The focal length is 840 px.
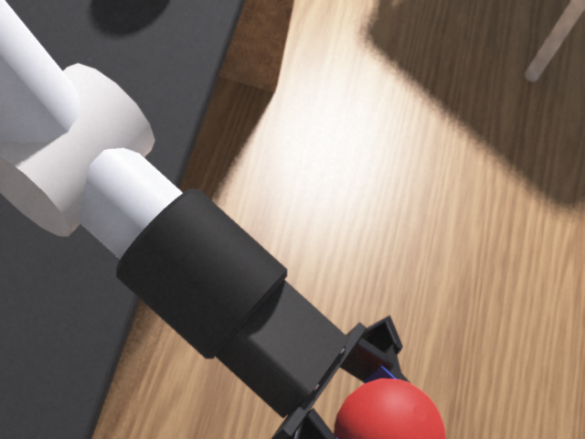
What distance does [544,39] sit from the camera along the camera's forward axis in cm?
175.2

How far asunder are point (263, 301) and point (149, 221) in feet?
0.255

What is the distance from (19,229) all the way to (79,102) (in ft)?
0.657

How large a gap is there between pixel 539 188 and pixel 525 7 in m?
0.435

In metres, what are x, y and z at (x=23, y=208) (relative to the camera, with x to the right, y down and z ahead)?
(-0.161, -0.007, 0.504)

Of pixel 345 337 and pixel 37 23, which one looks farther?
pixel 37 23

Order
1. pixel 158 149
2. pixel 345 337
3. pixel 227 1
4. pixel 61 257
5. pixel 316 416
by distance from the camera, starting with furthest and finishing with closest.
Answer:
pixel 227 1
pixel 158 149
pixel 61 257
pixel 345 337
pixel 316 416

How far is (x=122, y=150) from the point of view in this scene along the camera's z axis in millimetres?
484

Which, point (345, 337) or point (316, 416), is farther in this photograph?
point (345, 337)

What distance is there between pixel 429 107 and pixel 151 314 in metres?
0.671

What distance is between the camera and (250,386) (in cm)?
47.8

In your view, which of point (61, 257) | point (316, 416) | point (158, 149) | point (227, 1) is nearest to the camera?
point (316, 416)

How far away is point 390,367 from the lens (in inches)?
20.15

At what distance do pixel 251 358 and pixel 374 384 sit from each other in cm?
7.3

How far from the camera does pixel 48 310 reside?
615mm

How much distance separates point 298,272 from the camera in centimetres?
145.2

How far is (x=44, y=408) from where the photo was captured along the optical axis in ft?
1.919

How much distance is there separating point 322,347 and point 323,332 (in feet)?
0.034

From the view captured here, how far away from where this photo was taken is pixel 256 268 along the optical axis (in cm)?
46.9

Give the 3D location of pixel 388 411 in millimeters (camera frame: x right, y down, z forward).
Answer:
(52, 105, 462)

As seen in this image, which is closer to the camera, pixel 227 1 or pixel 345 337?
pixel 345 337

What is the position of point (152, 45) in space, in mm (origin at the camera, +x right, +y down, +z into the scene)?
(-121, -150, 729)

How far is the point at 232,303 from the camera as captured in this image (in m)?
0.459
